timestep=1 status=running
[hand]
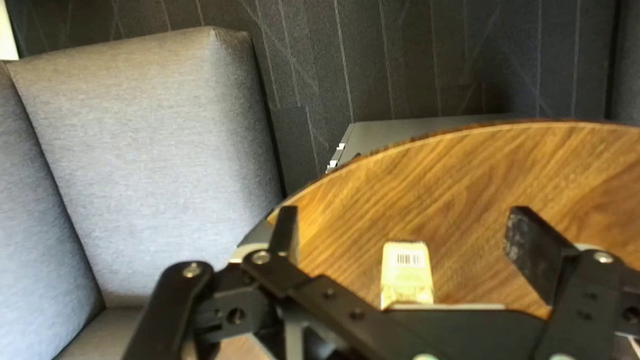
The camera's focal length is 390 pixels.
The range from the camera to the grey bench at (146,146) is 1099mm.
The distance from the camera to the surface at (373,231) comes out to 373mm.
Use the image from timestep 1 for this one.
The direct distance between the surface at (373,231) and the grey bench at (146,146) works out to 916mm.
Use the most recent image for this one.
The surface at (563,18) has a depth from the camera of 1142mm.
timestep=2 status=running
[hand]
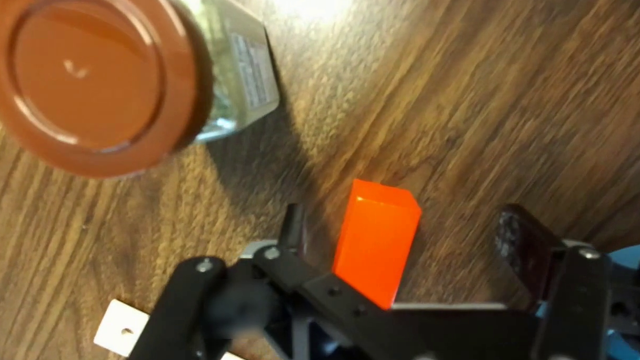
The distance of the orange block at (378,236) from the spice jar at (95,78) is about 119mm.
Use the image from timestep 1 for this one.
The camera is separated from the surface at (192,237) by 1183mm.
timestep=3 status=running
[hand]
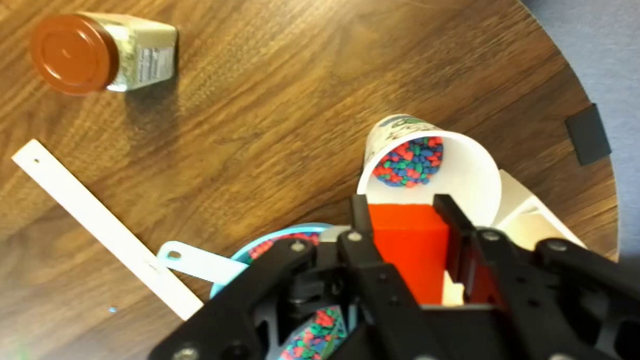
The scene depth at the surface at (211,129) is 344mm.
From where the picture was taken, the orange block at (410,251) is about 144mm away.
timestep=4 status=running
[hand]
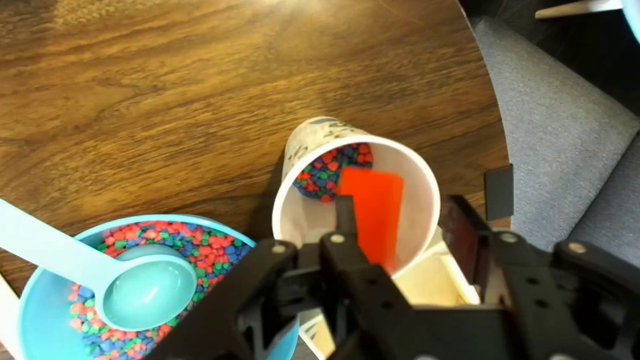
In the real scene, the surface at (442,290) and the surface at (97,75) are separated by 333mm, point to point.
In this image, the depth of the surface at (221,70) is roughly 273mm.
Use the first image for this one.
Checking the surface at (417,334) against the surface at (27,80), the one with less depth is the surface at (417,334).
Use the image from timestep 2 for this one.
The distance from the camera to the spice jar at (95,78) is 77mm.
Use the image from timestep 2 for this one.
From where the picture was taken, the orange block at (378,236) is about 163mm away.
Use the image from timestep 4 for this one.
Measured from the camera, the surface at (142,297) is 284mm away.
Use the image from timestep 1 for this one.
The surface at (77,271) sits 1267mm from the camera.
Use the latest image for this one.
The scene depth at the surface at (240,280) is 103mm.
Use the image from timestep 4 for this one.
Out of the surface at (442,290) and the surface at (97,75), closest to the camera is the surface at (97,75).
